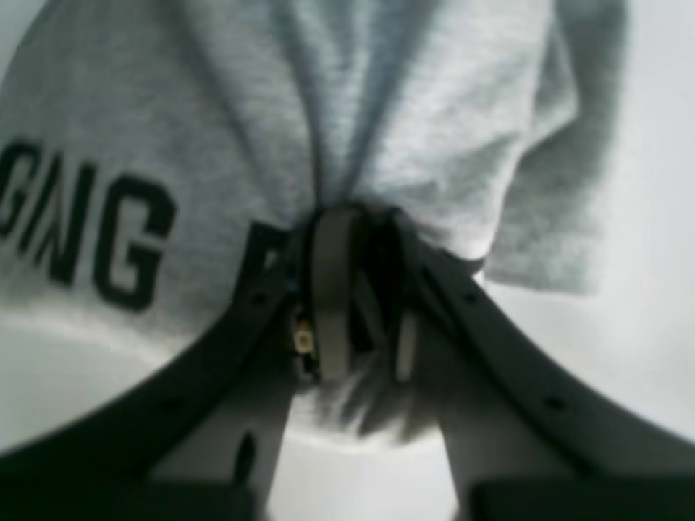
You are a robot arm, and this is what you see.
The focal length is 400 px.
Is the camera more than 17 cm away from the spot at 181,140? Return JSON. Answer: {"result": false}
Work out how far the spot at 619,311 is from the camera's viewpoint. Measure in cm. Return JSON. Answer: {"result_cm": 12.2}
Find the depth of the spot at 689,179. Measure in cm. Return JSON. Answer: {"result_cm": 12.0}
